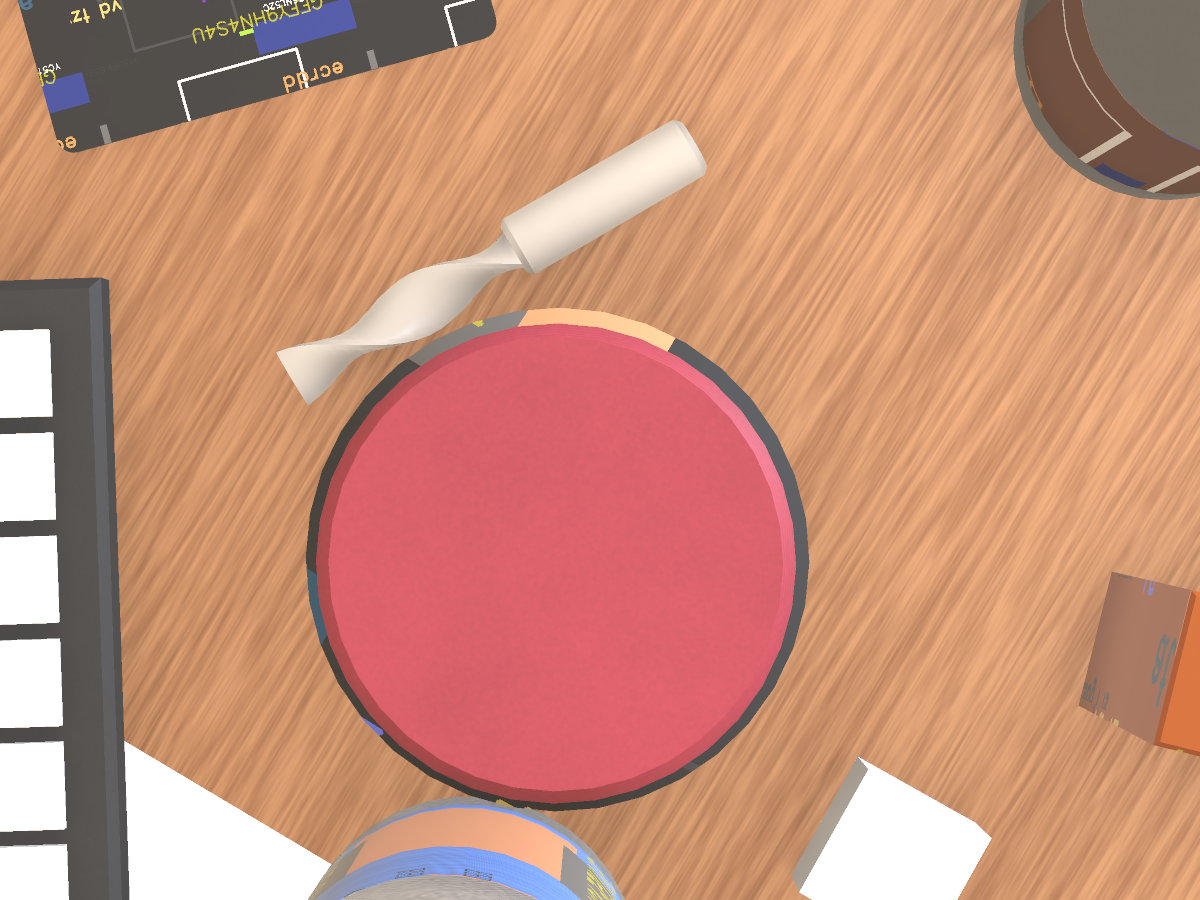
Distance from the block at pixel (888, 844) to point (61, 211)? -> 195 millimetres.
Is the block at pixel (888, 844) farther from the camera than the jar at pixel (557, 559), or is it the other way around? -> The block.
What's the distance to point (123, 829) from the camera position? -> 628 millimetres.
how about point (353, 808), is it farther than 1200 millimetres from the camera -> No.
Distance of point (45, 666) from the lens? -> 618 millimetres.
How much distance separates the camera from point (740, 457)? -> 495 millimetres.
